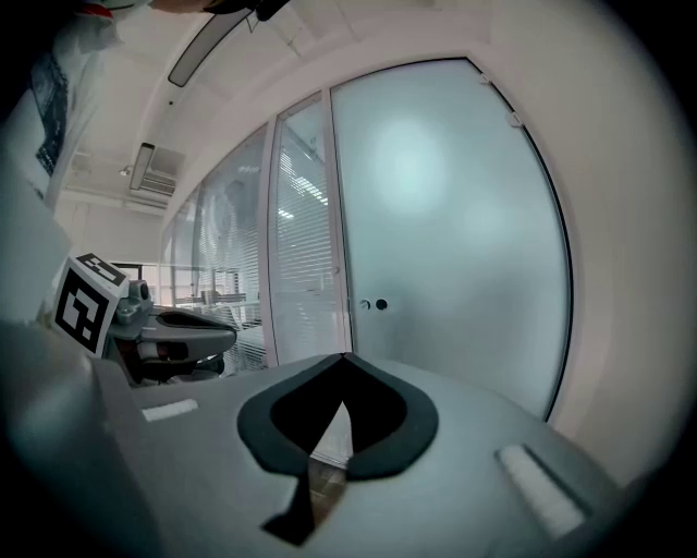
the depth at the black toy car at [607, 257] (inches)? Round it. I can't spot any black toy car.
